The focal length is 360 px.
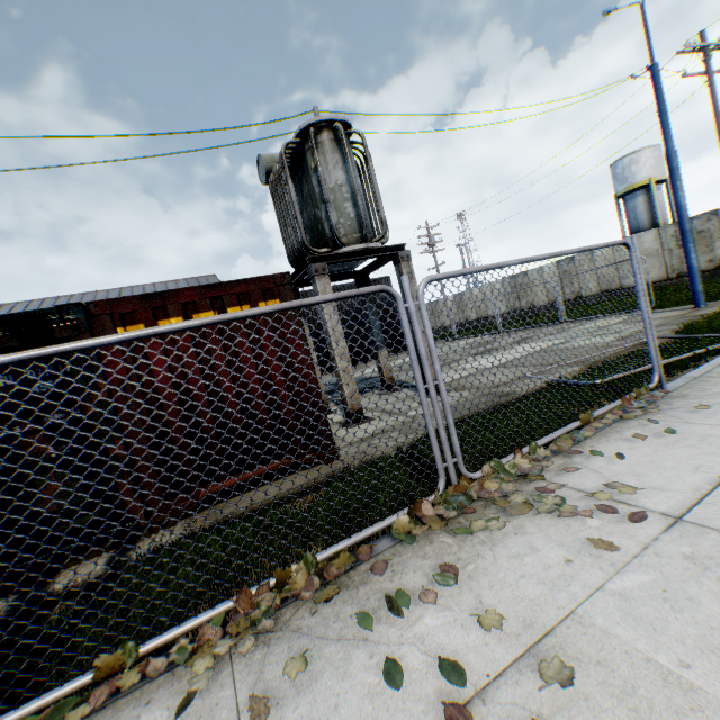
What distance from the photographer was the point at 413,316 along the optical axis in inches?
131

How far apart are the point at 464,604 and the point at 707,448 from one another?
112 inches

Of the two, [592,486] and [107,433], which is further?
[107,433]

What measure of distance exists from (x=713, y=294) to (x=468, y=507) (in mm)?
16643

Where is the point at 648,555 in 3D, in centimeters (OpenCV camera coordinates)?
(182, 123, 227)

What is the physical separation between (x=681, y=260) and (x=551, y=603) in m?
24.4

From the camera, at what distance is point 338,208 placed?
311 inches

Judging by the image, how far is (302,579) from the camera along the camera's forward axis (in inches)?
107

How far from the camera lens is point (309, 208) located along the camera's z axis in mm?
8625

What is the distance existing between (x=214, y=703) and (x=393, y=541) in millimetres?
1591

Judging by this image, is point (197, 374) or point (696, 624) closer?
point (696, 624)

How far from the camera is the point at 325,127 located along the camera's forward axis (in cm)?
778

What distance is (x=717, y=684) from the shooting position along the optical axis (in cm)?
151

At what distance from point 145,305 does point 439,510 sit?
4.29 m

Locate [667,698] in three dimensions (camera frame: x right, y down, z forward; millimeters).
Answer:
(1284, 1410, 1502)

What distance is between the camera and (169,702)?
2082 millimetres

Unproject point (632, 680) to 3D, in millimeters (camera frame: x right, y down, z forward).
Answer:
(1213, 1423, 1601)

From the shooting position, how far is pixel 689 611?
1844 millimetres

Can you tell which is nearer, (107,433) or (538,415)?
(107,433)

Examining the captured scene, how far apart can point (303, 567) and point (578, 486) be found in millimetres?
2481

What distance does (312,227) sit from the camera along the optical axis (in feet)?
28.8

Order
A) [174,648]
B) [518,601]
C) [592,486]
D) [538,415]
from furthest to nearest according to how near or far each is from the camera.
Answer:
[538,415] > [592,486] > [174,648] > [518,601]

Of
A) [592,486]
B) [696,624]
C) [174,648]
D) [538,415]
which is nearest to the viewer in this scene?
[696,624]
